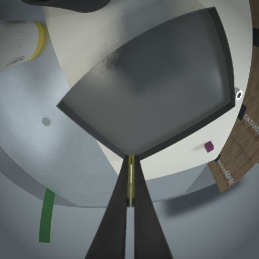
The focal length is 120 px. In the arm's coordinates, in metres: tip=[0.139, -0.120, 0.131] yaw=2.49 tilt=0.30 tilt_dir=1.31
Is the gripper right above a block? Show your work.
Block: at (209, 146)
Going straight down, the gripper lands at: (123, 96)
Gap right in the image ≈ 0.240 m
Gap up in the image ≈ -0.145 m
Image right, in the arm's axes = (cos(yaw), sin(yaw)) = (cos(2.49), sin(2.49)) = (-0.795, 0.606)
Image up, in the arm's axes = (-sin(yaw), cos(yaw)) = (-0.606, -0.795)
Move = gap right × image right + gap up × image up = 0.240 × (-0.795, 0.606) + (-0.145) × (-0.606, -0.795) = (-0.103, 0.261) m
Target = tip + move = (0.139, -0.120) + (-0.103, 0.261) = (0.036, 0.141) m
Length of the move = √((-0.103)² + 0.261²) = 0.281 m
Lined up (within 0.02 m)? 0.281 ≥ 0.02, so no
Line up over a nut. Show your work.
Nut: at (239, 95)
Going straight down, the gripper lands at: (123, 96)
Gap right in the image ≈ 0.271 m
Gap up in the image ≈ 0.022 m
Image right, in the arm's axes = (cos(yaw), sin(yaw)) = (cos(2.49), sin(2.49)) = (-0.795, 0.606)
Image up, in the arm's axes = (-sin(yaw), cos(yaw)) = (-0.606, -0.795)
Move = gap right × image right + gap up × image up = 0.271 × (-0.795, 0.606) + 0.022 × (-0.606, -0.795) = (-0.229, 0.147) m
Target = tip + move = (0.139, -0.120) + (-0.229, 0.147) = (-0.090, 0.027) m
Length of the move = √((-0.229)² + 0.147²) = 0.272 m
Already lined up (within 0.02 m)? 0.272 ≥ 0.02, so no
